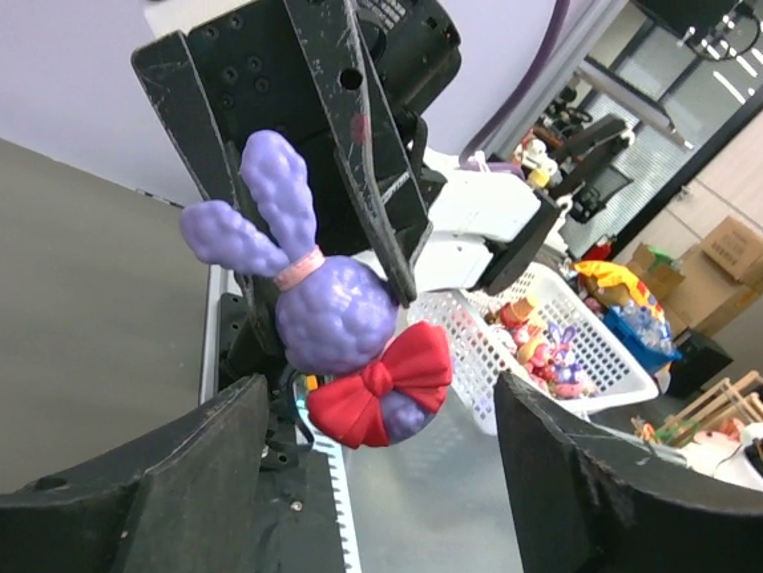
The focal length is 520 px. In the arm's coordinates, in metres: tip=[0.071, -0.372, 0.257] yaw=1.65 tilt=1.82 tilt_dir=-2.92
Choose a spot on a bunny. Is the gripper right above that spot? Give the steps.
Bunny: pixel (336, 309)
Where the gripper would land: (378, 386)
Error right in the picture ≈ -0.022 m
Error up in the picture ≈ 0.000 m
Picture right, in the arm's axes = (cos(yaw), sin(yaw)) = (cos(1.65), sin(1.65)) = (-0.079, 0.997)
Picture up, in the arm's axes = (-sin(yaw), cos(yaw)) = (-0.997, -0.079)
Move = error right · picture right + error up · picture up = -0.022 · (-0.079, 0.997) + 0.000 · (-0.997, -0.079) = (0.002, -0.022) m
Target = tip + move = (0.071, -0.372) + (0.002, -0.022) = (0.073, -0.394) m
Distance to move = √(0.002² + (-0.022)²) = 0.022 m
Lined up (within 0.02 m)? 0.022 ≥ 0.02, so no
